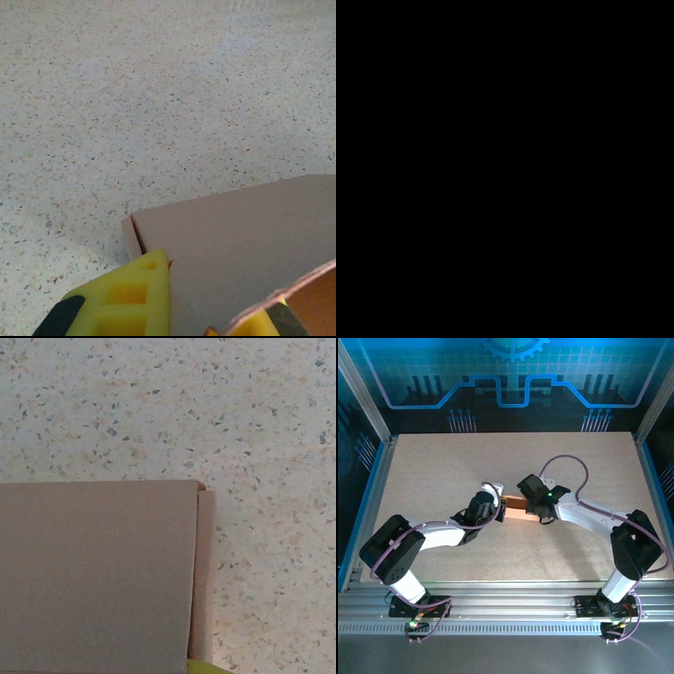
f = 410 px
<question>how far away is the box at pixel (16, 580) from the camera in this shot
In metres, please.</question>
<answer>Approximately 0.108 m.</answer>
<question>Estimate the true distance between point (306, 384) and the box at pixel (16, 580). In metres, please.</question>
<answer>Approximately 0.156 m.</answer>
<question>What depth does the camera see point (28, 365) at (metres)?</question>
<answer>Approximately 0.207 m.</answer>
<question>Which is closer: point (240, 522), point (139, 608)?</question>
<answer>Point (139, 608).</answer>
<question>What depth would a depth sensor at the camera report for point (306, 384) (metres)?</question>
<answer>Approximately 0.194 m.</answer>
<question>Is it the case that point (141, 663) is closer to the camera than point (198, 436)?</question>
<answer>Yes.</answer>
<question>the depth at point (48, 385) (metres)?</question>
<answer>Approximately 0.205 m.</answer>
